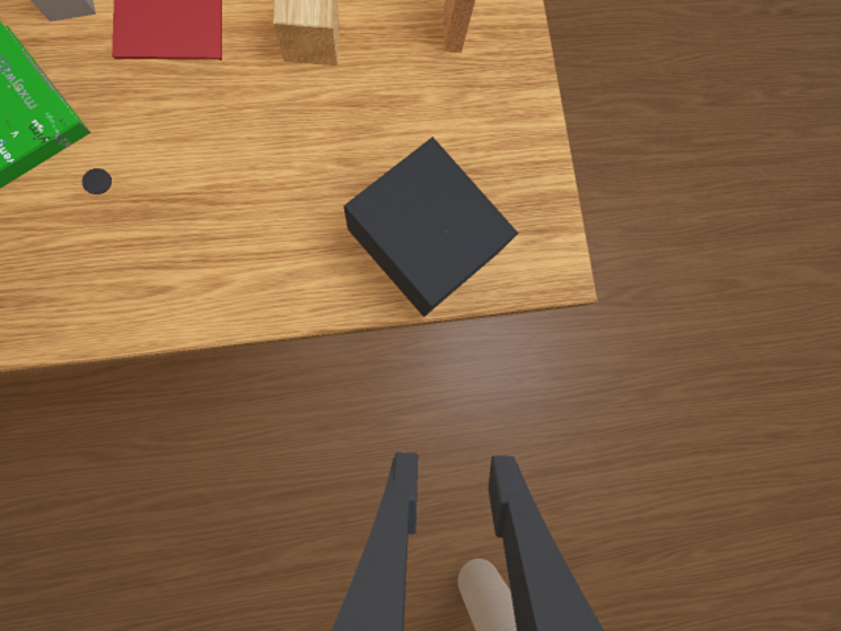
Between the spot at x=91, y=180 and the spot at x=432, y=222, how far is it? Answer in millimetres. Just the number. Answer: 317
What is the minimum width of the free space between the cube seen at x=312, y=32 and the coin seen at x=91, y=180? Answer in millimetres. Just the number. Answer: 197
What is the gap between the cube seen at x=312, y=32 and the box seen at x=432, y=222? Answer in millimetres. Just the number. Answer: 137
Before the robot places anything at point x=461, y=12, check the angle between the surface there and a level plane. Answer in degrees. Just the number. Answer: 90
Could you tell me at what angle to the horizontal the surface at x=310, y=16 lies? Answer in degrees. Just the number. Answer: 0
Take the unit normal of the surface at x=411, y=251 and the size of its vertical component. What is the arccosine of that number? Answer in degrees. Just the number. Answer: 0
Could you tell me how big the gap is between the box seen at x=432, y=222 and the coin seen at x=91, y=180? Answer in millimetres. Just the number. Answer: 219
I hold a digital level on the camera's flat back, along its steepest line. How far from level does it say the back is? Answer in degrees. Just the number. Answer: 10
